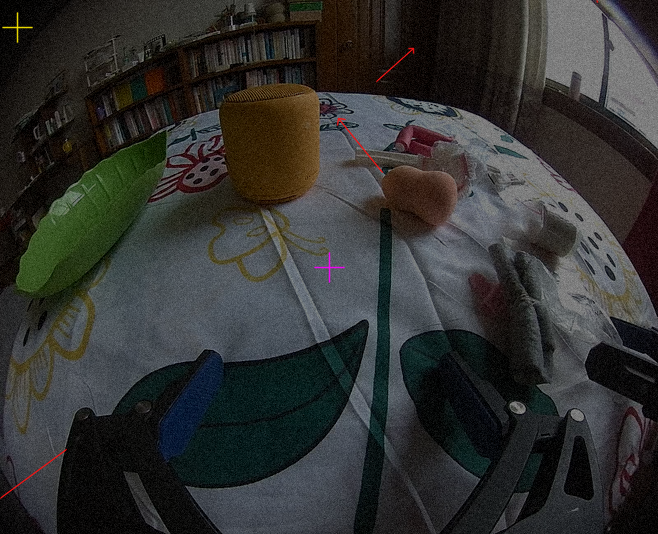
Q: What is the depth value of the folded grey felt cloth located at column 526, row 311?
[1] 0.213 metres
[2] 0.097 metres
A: [2] 0.097 metres
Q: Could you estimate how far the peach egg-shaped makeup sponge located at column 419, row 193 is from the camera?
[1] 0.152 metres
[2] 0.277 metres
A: [1] 0.152 metres
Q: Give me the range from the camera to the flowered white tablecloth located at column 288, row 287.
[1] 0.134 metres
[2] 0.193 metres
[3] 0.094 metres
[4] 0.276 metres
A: [1] 0.134 metres
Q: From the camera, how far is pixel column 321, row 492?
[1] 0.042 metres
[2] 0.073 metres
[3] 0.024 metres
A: [2] 0.073 metres
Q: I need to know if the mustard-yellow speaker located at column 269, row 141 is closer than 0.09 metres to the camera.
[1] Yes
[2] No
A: [2] No
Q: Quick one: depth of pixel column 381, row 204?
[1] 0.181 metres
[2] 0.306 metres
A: [1] 0.181 metres
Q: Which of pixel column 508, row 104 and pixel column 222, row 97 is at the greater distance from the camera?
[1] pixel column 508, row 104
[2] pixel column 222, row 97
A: [2] pixel column 222, row 97
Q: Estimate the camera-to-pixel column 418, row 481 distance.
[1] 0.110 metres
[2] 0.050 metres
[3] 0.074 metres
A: [3] 0.074 metres
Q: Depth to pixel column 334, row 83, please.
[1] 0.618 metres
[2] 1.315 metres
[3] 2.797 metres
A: [2] 1.315 metres
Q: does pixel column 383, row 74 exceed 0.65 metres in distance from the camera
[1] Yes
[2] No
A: [1] Yes
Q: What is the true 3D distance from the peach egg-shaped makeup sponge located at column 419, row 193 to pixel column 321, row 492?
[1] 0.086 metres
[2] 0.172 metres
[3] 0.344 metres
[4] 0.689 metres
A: [2] 0.172 metres
